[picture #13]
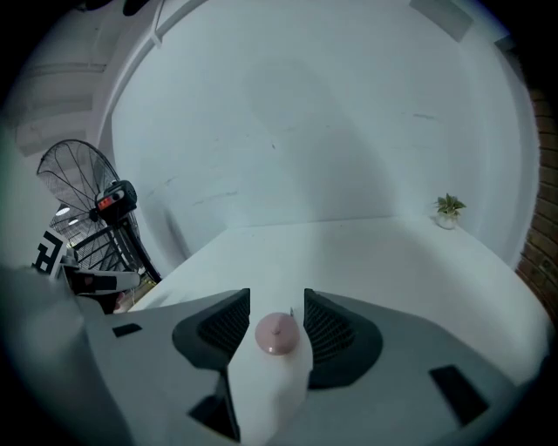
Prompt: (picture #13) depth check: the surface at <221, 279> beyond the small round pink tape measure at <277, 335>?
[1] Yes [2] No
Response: 1

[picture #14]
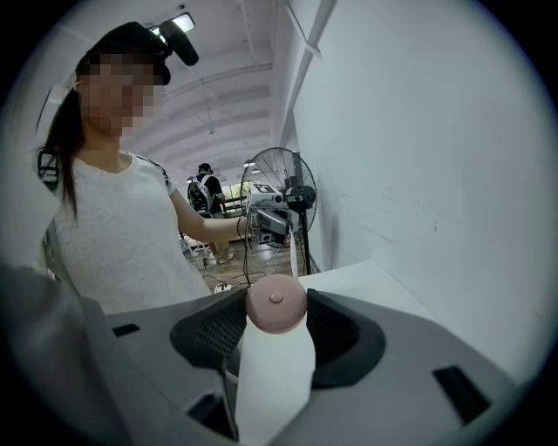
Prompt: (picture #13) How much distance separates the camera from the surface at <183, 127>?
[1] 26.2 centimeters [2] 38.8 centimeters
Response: 2

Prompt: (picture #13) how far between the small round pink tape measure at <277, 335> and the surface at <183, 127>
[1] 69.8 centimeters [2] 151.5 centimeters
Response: 1

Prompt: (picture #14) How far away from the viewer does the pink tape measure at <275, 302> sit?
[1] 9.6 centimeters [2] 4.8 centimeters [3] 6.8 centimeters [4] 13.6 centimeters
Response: 1

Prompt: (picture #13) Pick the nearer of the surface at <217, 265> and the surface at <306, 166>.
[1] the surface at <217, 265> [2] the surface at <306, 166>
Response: 1

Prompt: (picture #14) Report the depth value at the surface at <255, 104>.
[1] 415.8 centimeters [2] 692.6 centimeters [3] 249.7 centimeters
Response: 3

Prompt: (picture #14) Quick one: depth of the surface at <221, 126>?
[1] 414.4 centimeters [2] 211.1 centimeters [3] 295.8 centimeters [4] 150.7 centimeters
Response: 3

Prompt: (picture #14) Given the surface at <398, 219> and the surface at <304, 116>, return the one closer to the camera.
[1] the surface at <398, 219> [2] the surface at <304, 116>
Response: 1

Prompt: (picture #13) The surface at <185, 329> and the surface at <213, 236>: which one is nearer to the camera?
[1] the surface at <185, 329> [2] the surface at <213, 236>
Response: 1

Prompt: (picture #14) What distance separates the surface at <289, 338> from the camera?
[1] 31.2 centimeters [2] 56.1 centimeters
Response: 1

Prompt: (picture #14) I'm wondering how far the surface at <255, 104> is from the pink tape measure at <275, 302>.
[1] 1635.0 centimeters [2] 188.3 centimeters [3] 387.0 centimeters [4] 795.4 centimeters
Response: 3

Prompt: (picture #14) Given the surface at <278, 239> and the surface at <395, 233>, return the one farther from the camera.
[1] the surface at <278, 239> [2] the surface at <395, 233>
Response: 2

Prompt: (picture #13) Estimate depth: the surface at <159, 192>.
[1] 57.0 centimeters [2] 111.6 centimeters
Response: 1

